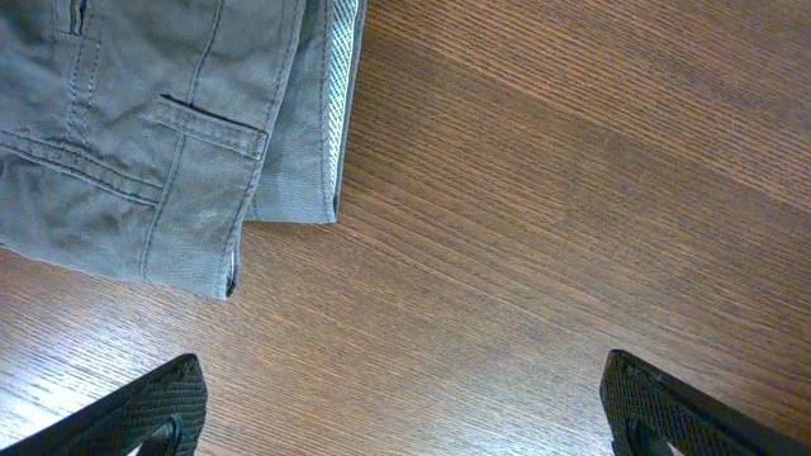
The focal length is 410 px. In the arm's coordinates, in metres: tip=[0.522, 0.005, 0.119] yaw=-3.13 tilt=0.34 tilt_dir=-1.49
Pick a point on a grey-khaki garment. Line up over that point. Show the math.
Grey-khaki garment: at (175, 99)
Going straight down, the gripper lands at: (411, 265)
Gap right in the image: about -0.098 m
Gap up in the image: about 0.077 m
Image right, in the arm's axes = (cos(yaw), sin(yaw)) = (cos(-3.13), sin(-3.13)) = (-1.000, -0.012)
Image up, in the arm's axes = (-sin(yaw), cos(yaw)) = (0.012, -1.000)
Move = gap right * image right + gap up * image up = -0.098 * (-1.000, -0.012) + 0.077 * (0.012, -1.000) = (0.099, -0.076) m
Target = tip + move = (0.522, 0.005) + (0.099, -0.076) = (0.621, -0.071) m
Distance to move = sqrt(0.099^2 + (-0.076)^2) = 0.125 m
Already lined up (within 0.02 m)? 0.125 >= 0.02, so no
